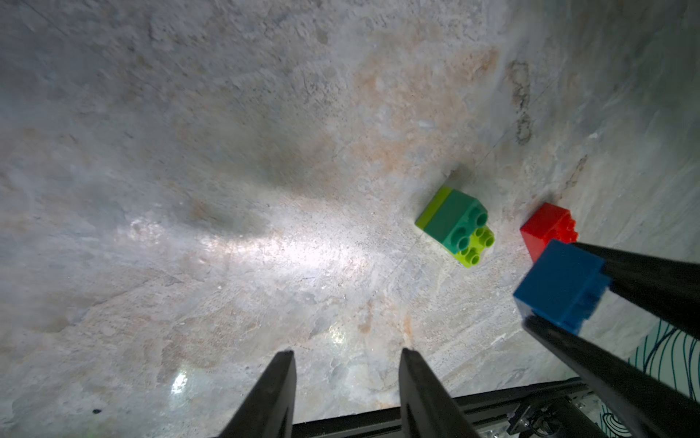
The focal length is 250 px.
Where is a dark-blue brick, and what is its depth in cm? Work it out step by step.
Pixel: (560, 284)
Edge pixels: (544, 318), (583, 250)
Apparent size = √((583 − 544)² + (318 − 250)²) = 78 px
True size ≈ 3.7 cm
Distance from the camera = focal length × true size ÷ apparent size = 250 × 3.7 ÷ 78 = 11.9 cm
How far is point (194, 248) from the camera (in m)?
0.123
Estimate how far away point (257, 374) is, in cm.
16.8
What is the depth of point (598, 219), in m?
0.251
